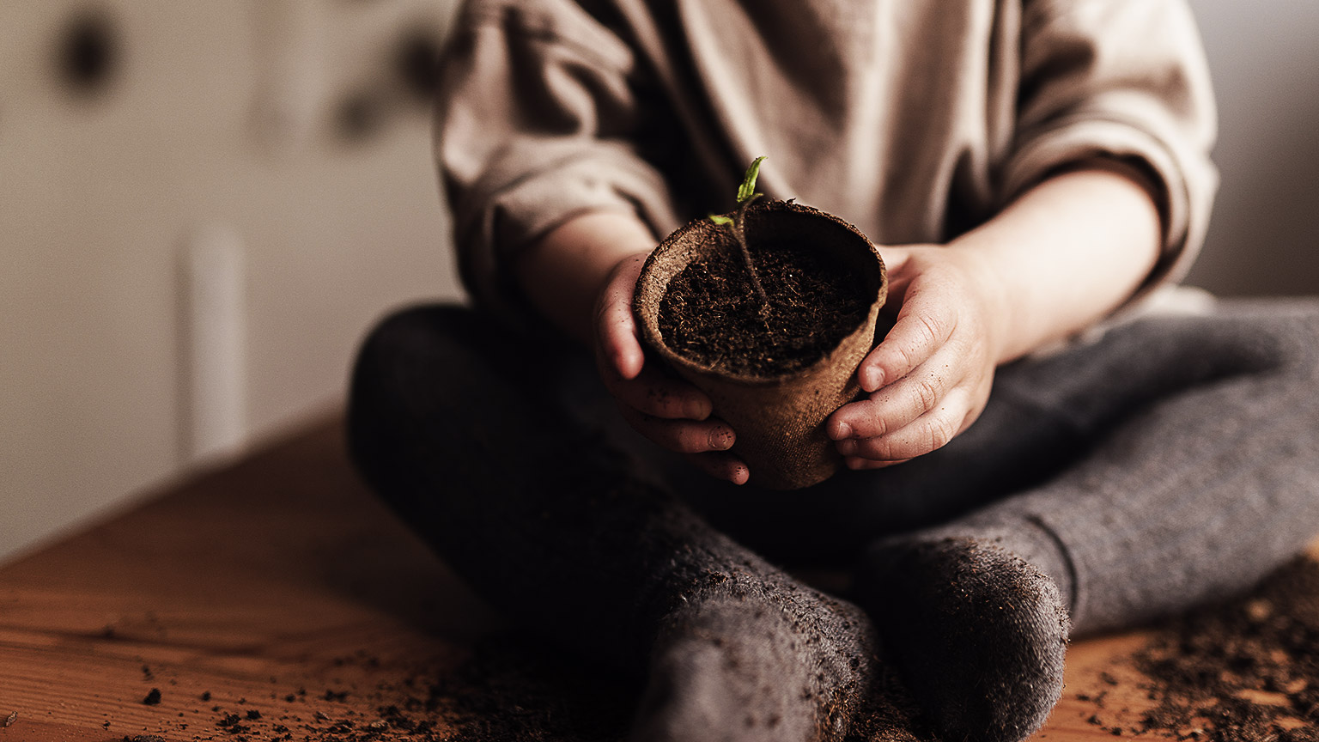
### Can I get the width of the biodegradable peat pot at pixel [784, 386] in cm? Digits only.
7.2

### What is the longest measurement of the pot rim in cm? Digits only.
7.8

